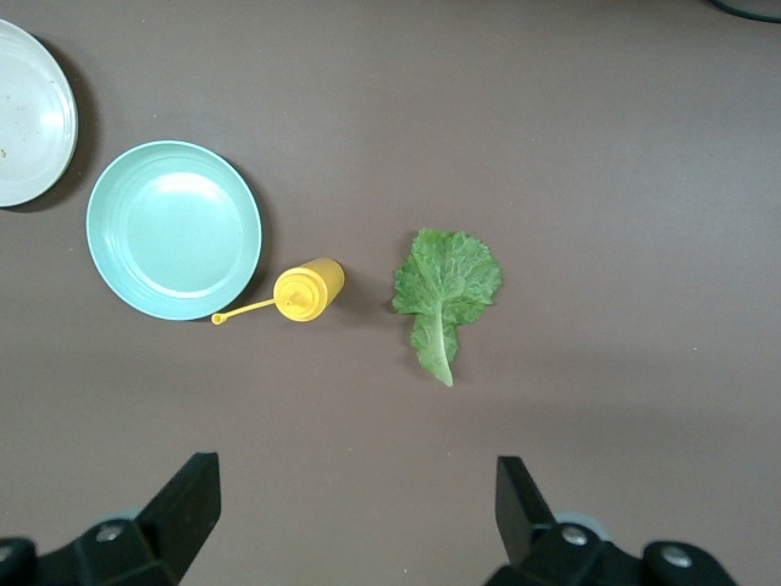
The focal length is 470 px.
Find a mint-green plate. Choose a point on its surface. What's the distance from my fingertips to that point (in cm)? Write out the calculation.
Where the fingertips would meet: at (362, 467), depth ~ 16.4 cm
Mint-green plate: at (175, 235), depth ~ 54.3 cm
Forward = object depth - fingertip depth = 54.3 - 16.4 = 37.9 cm
Right of the fingertips ~ -24.2 cm
Down from the fingertips ~ -12.9 cm
Total distance = sqrt(forward**2 + right**2 + down**2) = sqrt(37.9**2 + (-24.2)**2 + (-12.9)**2) = 46.8 cm
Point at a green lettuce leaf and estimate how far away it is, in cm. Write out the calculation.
Location: (448, 280)
Opposite edges: (414, 347), (469, 237)
Size in the image = sqrt((469 - 414)**2 + (347 - 237)**2) = 123 px
Real size ~ 13.8 cm
Distance from the camera = focal length * real size / size in the image = 470 * 13.8 / 123 = 52.7 cm
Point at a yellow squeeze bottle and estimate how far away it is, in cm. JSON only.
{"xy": [308, 287], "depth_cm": 39.8}
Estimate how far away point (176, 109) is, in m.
0.53
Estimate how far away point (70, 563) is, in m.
0.10
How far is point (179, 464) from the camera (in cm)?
59.1
